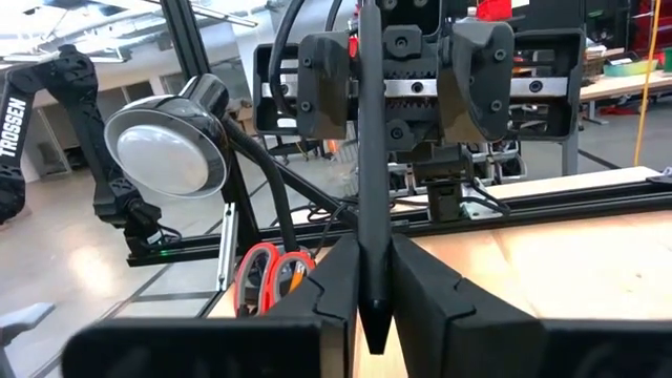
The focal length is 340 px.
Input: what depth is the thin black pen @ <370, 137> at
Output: 12 centimeters
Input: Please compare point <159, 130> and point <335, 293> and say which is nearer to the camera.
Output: point <335, 293>
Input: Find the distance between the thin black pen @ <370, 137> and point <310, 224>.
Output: 54 centimeters
